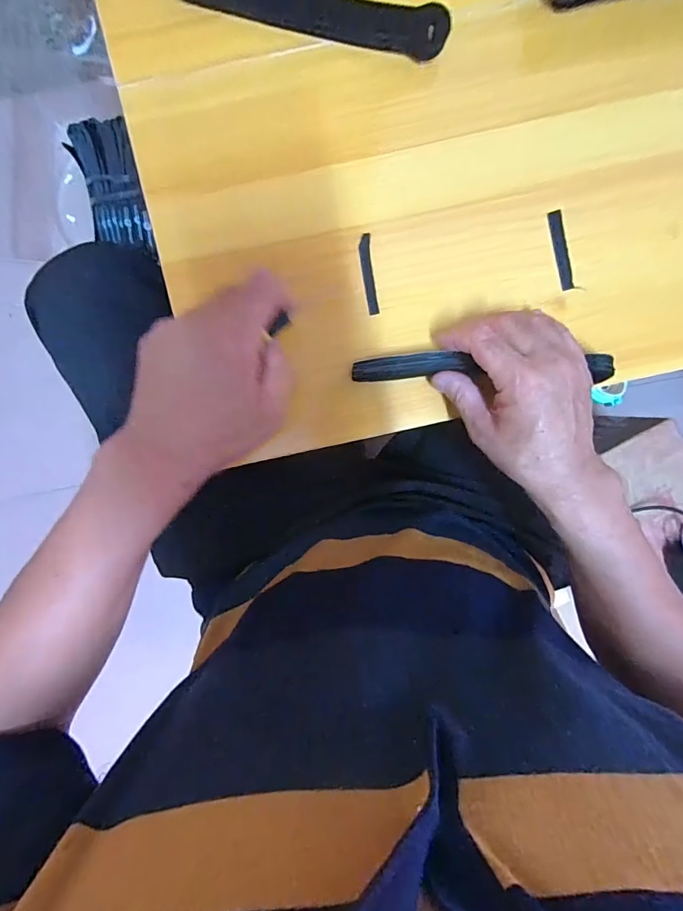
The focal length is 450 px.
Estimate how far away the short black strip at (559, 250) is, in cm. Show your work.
Endpoints: (553, 210), (568, 291)
Physical size: about 6.6 cm
Size in the image = sqrt((568 - 553)^2 + (291 - 210)^2) = 82 px
Depth = focal length * physical size / size in the image = 450 * 6.6 / 82 = 36.2 cm
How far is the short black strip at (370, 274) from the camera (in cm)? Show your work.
Endpoints: (363, 233), (372, 315)
Physical size: about 6.6 cm
Size in the image = sqrt((372 - 363)^2 + (315 - 233)^2) = 82 px
Depth = focal length * physical size / size in the image = 450 * 6.6 / 82 = 36.2 cm
